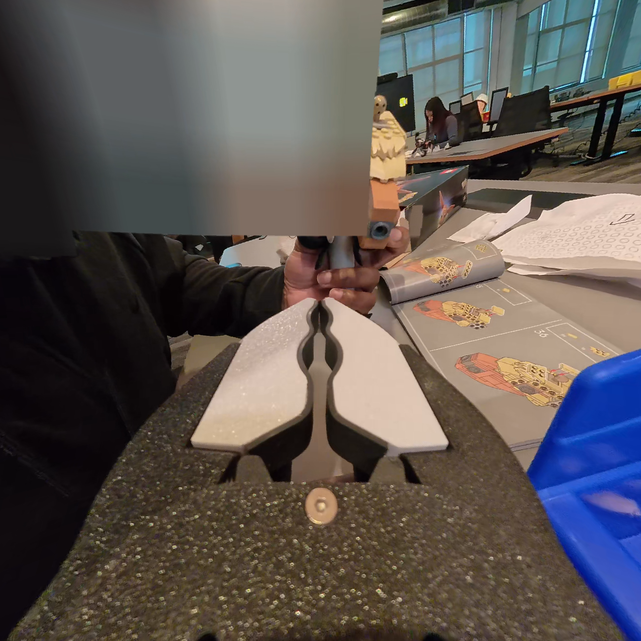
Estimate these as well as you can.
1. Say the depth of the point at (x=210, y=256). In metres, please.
approx. 1.710 m
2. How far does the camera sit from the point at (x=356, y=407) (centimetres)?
approx. 7.3 cm
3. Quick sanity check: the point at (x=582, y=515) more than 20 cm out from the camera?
no
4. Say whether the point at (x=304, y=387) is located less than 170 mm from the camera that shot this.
yes
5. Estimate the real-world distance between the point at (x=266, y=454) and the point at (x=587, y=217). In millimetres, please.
approx. 449 mm
